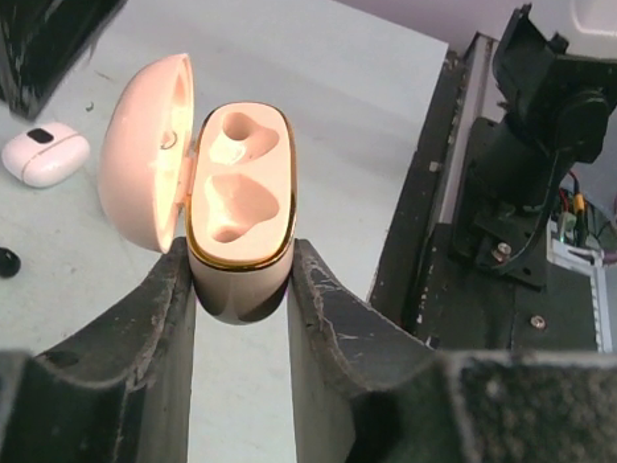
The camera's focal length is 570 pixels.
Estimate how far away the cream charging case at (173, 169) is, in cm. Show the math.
Actual size ≈ 4.2 cm
Edge pixels: (108, 130), (293, 241)
Size in the image = √((293 − 108)² + (241 − 130)²) = 216 px
Depth = focal length × actual size ÷ size in the image = 570 × 4.2 ÷ 216 = 11.1 cm
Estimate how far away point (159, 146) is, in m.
0.107
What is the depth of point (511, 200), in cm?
43.5
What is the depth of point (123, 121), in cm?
10.9
